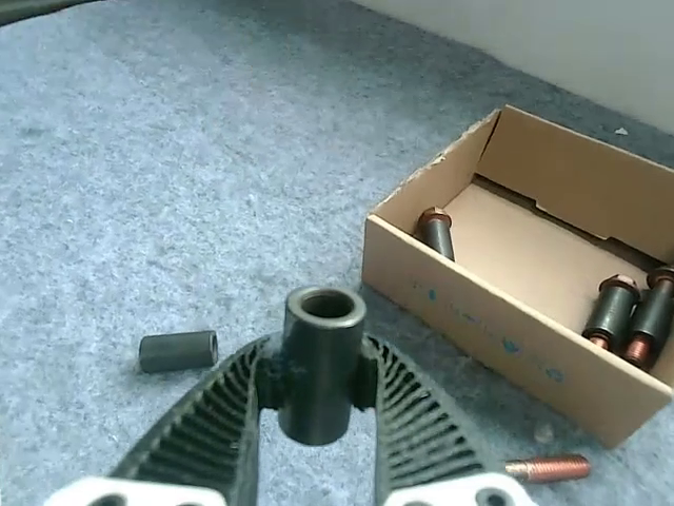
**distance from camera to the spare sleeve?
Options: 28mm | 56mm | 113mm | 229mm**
229mm

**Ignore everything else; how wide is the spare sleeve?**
18mm

